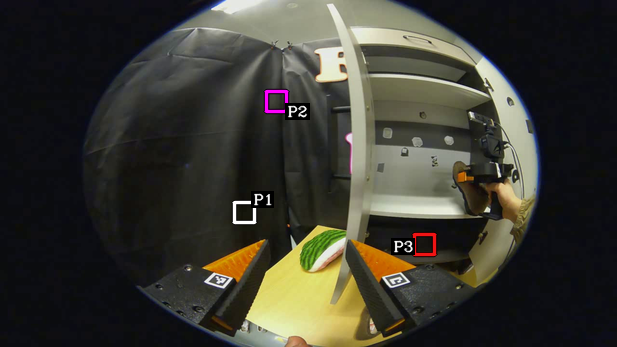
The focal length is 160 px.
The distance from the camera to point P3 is 16 inches.
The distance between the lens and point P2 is 26 inches.
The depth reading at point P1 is 22 inches.
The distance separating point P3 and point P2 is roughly 38 inches.
